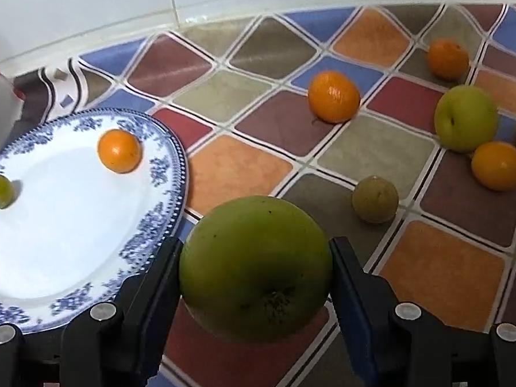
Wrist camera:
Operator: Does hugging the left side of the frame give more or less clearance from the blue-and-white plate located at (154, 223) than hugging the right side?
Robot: less
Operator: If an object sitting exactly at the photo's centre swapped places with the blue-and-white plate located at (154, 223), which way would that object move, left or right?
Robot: left
